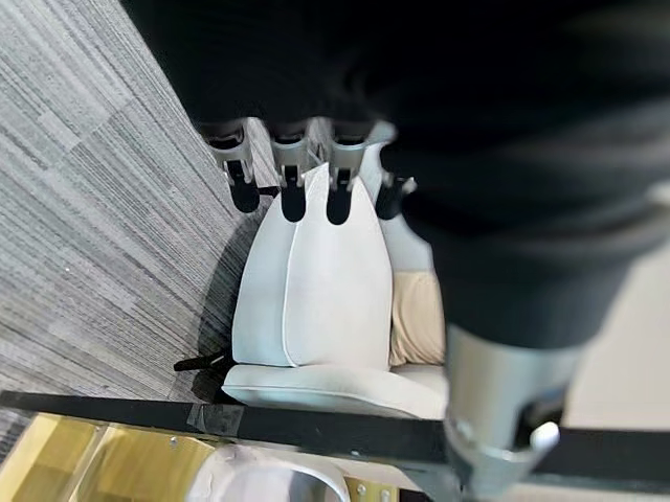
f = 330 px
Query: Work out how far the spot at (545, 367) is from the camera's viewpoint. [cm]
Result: 6.7 cm.
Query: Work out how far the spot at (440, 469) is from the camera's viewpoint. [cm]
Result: 16.4 cm.
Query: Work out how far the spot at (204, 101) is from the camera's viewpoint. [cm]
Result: 7.9 cm.
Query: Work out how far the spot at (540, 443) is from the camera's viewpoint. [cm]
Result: 9.0 cm.
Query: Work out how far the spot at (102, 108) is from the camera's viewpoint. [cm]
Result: 62.2 cm.
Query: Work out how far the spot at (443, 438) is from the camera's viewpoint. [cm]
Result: 16.7 cm.
